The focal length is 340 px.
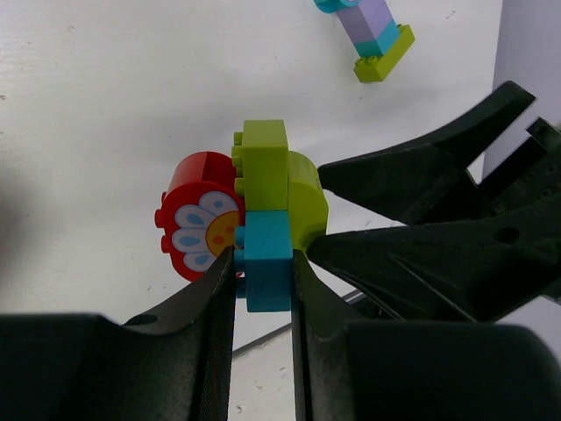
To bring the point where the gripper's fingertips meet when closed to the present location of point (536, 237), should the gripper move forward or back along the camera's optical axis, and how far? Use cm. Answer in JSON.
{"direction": "back", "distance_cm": 3.1}

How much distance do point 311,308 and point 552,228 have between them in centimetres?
9.5

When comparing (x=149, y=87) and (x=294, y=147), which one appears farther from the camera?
(x=294, y=147)

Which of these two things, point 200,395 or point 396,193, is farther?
point 396,193

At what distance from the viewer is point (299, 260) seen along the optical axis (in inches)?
4.94

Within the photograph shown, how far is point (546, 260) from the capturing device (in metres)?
0.13

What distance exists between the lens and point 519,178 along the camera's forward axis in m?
0.17

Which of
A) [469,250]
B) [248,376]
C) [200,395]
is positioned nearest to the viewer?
[200,395]

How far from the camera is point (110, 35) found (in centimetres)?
24.1

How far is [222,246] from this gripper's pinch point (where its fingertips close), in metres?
0.03

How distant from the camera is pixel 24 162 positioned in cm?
23.4

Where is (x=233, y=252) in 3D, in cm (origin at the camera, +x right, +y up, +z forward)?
(-1.8, -1.6, 13.6)

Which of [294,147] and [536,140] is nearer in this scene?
[536,140]

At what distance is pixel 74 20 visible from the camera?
22.8cm

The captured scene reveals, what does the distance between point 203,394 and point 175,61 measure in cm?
25.8

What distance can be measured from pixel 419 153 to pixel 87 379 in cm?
19.1

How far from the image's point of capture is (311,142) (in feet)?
1.18

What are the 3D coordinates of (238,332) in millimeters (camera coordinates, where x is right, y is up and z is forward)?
(-44, -131, 374)

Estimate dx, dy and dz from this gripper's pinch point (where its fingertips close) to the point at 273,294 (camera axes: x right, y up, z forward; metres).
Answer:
(0.004, -0.015, -0.011)

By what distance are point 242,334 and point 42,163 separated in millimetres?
252

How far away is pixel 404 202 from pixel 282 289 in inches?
4.49

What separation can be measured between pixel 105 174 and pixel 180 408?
23.7 cm

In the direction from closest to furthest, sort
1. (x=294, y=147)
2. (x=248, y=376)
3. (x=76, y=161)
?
(x=76, y=161)
(x=294, y=147)
(x=248, y=376)

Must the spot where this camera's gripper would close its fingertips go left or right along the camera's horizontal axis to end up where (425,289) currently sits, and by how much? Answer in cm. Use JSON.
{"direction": "right", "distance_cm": 7.2}

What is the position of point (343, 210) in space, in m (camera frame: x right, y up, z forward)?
(0.076, 0.003, 0.411)

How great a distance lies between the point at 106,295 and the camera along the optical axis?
0.940 feet

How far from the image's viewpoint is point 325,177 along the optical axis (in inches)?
8.16
